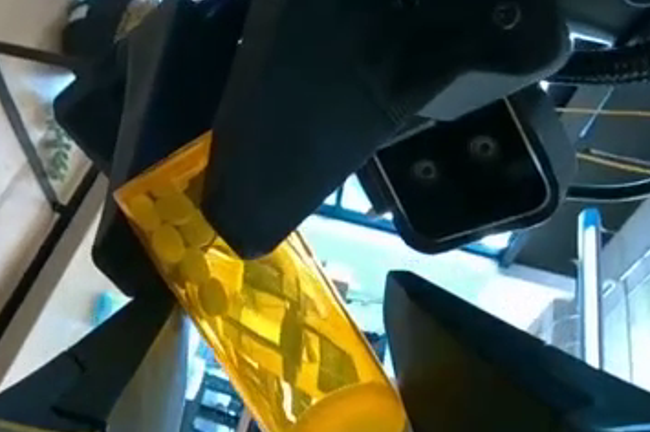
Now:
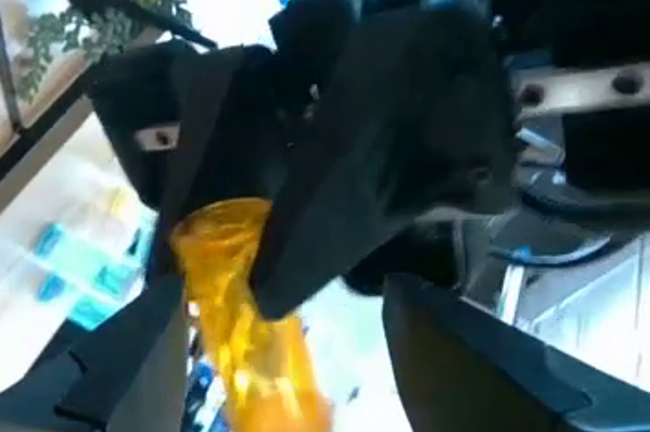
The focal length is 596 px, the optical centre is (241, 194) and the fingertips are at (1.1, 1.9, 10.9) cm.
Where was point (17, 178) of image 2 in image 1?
[63, 253]
